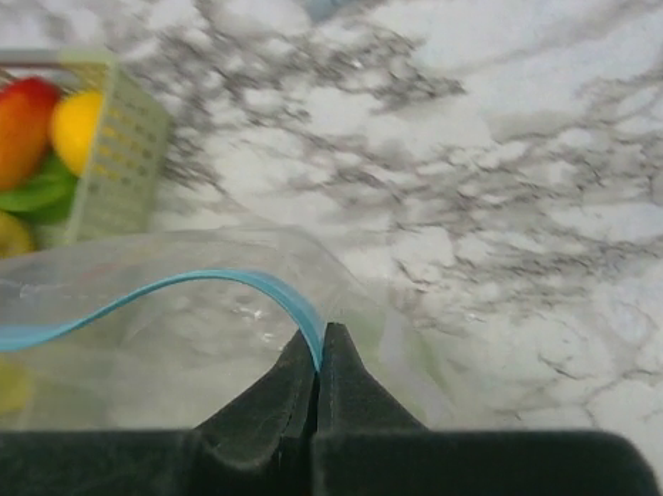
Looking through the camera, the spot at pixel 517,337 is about 35.3 cm away.
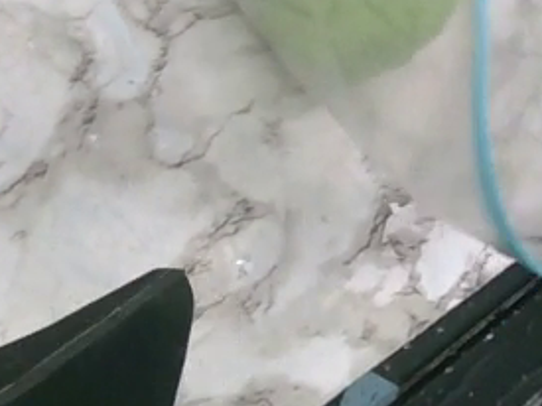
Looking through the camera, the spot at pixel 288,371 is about 40.2 cm away.
